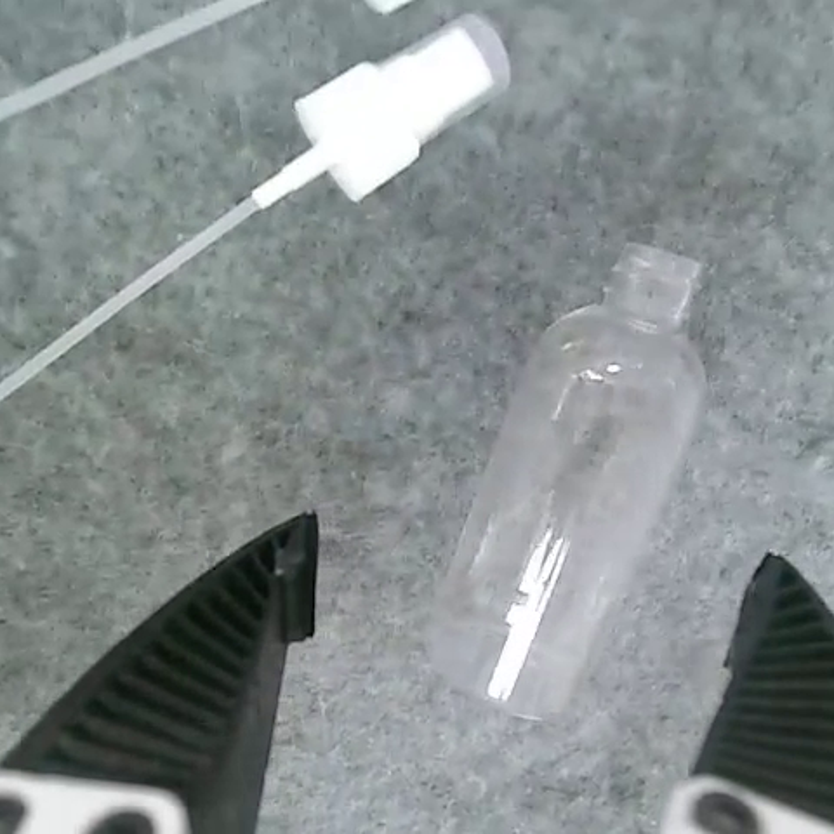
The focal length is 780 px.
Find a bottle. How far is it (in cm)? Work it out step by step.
Pixel: (608, 398)
Edges: (487, 698), (668, 254)
Size in pixels = sqrt((668 - 487)^2 + (698 - 254)^2) = 479 px
True size: about 13.7 cm
Depth = focal length * true size / size in pixels = 780 * 13.7 / 479 = 22.3 cm
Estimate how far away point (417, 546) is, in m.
0.21
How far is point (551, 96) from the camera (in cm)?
18.6
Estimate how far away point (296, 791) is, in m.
0.23
